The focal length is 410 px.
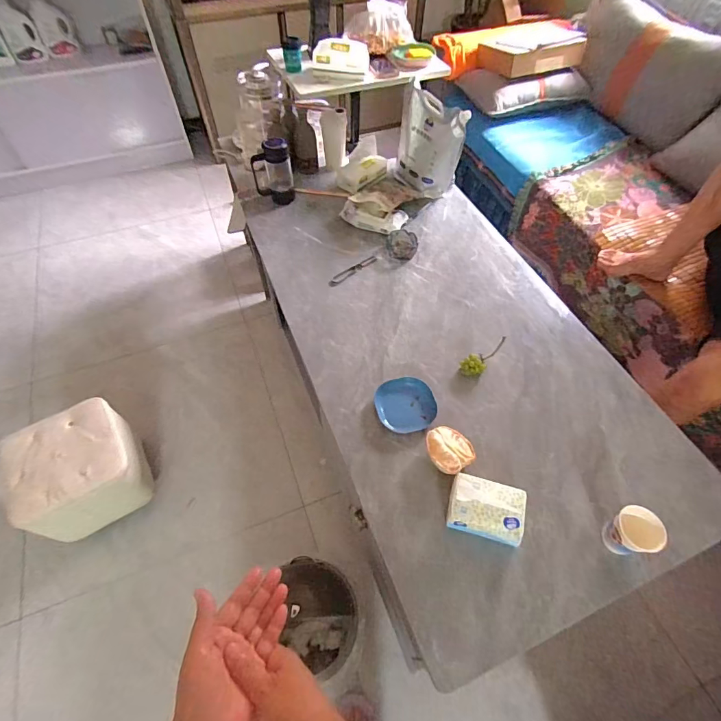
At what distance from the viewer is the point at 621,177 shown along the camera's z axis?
4.897 ft

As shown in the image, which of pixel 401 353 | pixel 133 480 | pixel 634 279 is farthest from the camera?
pixel 634 279

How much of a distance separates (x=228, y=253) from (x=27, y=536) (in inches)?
50.57

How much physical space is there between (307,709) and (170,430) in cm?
119.6

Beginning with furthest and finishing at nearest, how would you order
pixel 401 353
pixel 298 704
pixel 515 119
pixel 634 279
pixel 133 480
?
pixel 515 119 > pixel 634 279 > pixel 133 480 > pixel 401 353 > pixel 298 704

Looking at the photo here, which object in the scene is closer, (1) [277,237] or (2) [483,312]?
(2) [483,312]

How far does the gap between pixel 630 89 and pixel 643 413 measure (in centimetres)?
145.2

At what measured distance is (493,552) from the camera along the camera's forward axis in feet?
2.433

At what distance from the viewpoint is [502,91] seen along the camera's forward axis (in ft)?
5.432

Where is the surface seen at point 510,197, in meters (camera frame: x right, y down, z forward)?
(0.602, -0.655, 1.642)

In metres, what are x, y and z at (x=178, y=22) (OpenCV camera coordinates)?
(-0.801, -1.487, 1.806)

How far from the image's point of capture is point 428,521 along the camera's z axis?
770 mm

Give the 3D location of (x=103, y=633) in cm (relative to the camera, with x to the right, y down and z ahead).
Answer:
(-67.6, 71.9, 108.0)

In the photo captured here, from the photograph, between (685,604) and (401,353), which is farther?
(685,604)

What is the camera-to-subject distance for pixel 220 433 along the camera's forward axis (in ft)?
4.534

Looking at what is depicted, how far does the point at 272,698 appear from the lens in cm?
35.2

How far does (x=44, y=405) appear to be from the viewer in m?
1.439

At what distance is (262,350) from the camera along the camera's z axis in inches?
62.04

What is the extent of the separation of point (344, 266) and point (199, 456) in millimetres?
759

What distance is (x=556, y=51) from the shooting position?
5.325 ft

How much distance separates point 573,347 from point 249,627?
0.922 m

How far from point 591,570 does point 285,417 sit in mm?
971

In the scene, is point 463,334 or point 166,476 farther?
point 166,476
